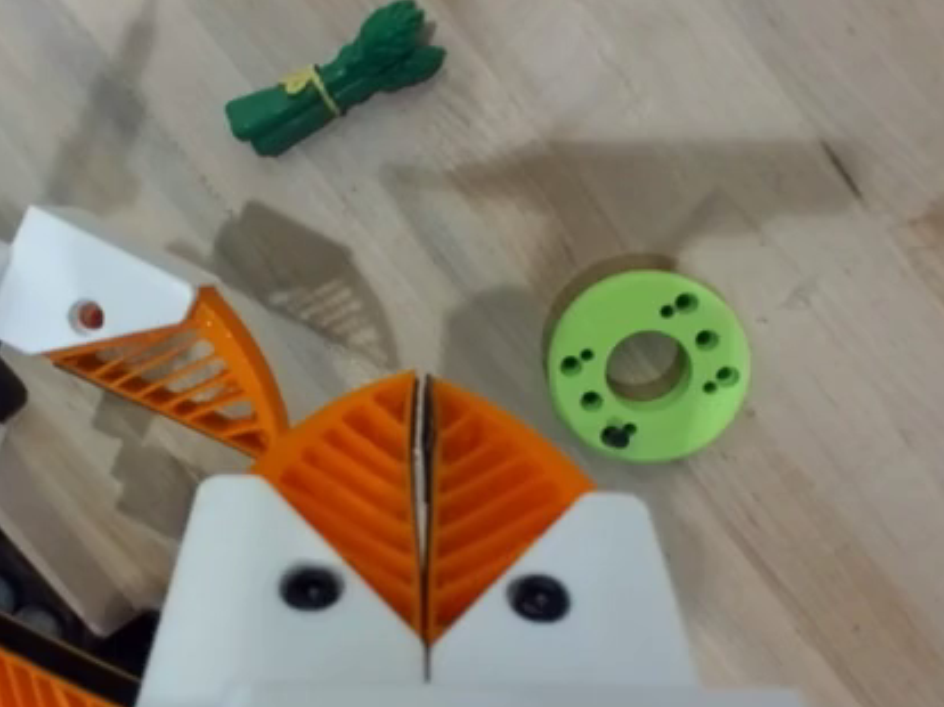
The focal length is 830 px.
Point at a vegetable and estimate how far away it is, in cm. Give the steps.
Pixel: (336, 76)
Edges: (231, 131), (432, 29)
Span in the image = √((432 − 231)² + (131 − 29)²) = 225 px
Actual span ≈ 10.0 cm
Distance from the camera = focal length × actual span ÷ span in the image = 830 × 10.0 ÷ 225 = 36.9 cm
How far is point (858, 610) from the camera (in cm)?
41.0
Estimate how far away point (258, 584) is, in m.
0.116
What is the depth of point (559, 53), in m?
0.367
